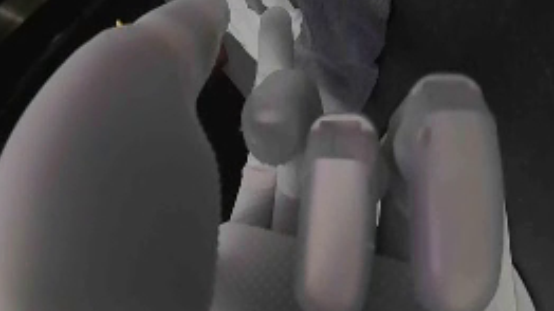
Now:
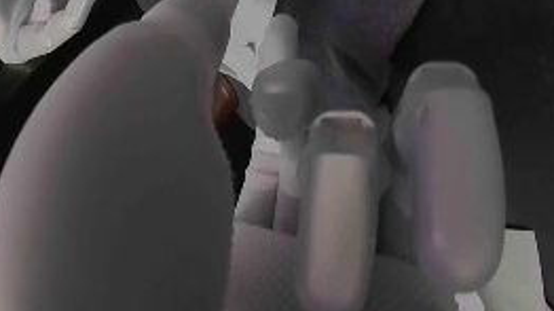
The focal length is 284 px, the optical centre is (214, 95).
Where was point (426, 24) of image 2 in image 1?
out of view
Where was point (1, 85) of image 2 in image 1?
out of view
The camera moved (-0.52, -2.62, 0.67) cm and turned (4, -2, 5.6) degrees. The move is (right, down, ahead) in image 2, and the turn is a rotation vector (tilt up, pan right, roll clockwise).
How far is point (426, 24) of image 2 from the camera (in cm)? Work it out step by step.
In image 1: out of view, so can't triangulate
Estimated depth ≈ 8.8 cm
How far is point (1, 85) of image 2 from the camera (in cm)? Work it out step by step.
In image 1: out of view, so can't triangulate
Estimated depth ≈ 103.8 cm
